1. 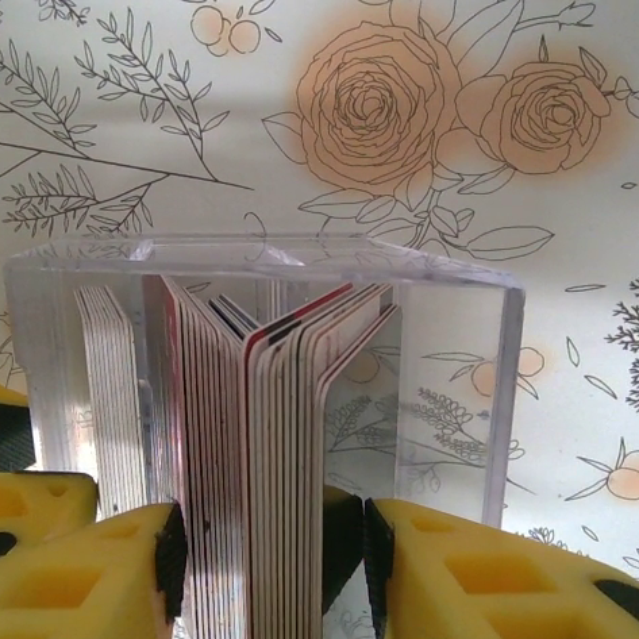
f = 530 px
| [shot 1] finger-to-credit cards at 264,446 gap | 17 millimeters. |
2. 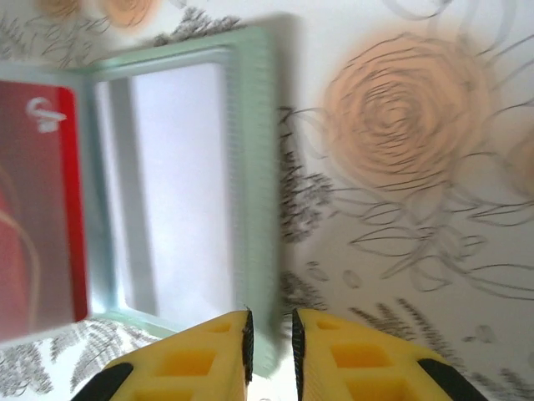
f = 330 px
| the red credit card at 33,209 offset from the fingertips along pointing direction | 23 millimeters. |
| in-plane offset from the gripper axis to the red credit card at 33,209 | 76 millimeters to the left, then 26 millimeters up. |
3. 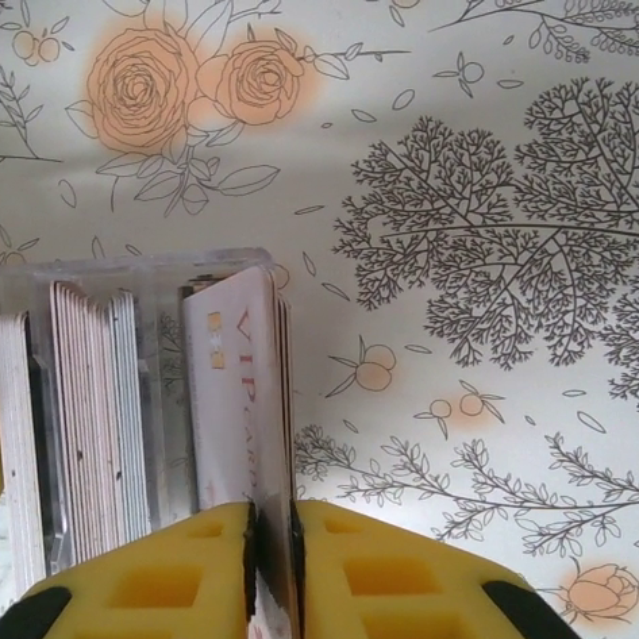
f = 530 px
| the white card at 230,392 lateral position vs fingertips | 8 millimeters to the left. |
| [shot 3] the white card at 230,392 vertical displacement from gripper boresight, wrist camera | 18 millimeters up. |
